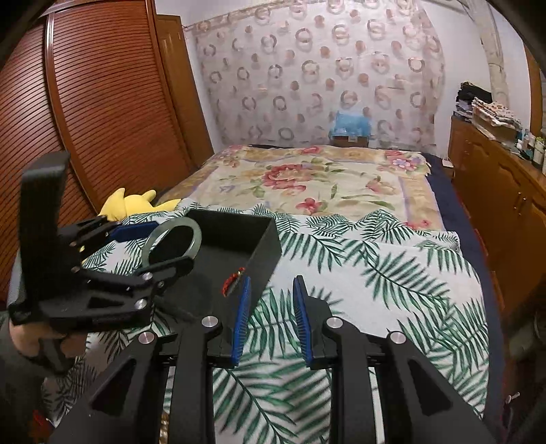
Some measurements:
What's the camera depth reading for the spot at pixel <166, 123>?
Answer:
105.5 cm
the depth at the spot at pixel <342, 161>?
Answer:
107.4 cm
How far does the spot at pixel <389, 95> sit from the spot at pixel <414, 262>?
Answer:
182.8 cm
Say whether the spot at pixel <276, 304> is located less than 9 cm from the camera that shot this. (Y/N)
Answer:
N
From this vantage point, how far off is the spot at pixel <414, 262>?
Answer:
20.7 cm
